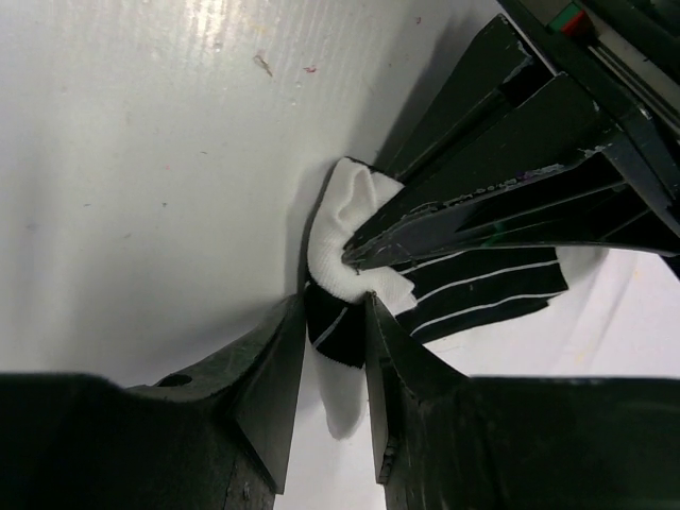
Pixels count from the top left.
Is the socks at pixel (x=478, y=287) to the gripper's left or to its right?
right
